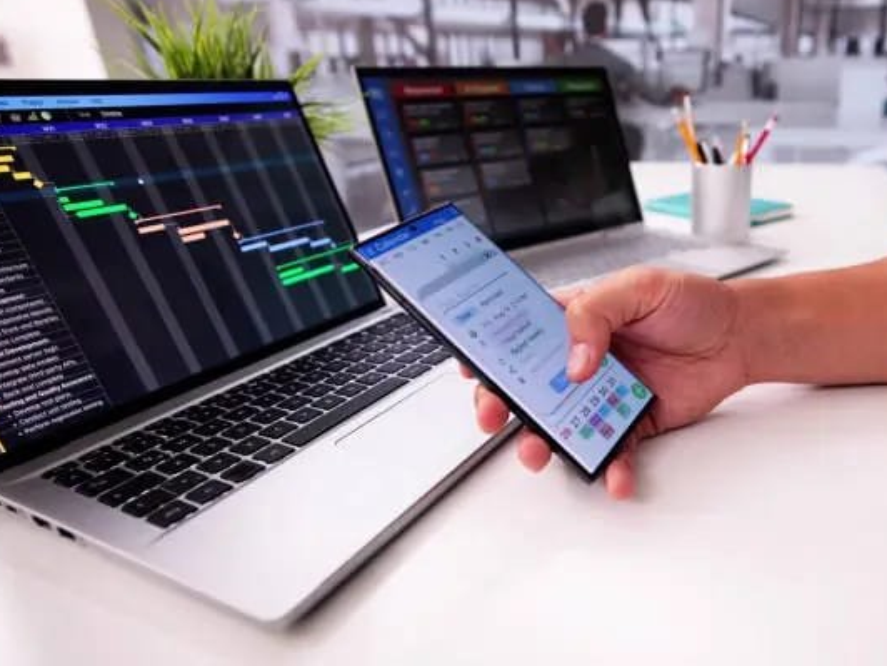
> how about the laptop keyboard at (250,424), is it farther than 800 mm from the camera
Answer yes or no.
No.
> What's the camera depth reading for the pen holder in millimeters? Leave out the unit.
908
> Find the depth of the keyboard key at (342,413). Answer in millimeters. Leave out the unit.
529
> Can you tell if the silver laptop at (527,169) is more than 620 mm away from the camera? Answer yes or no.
Yes.
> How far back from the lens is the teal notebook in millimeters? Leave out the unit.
1018
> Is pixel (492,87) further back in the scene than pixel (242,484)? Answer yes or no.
Yes.
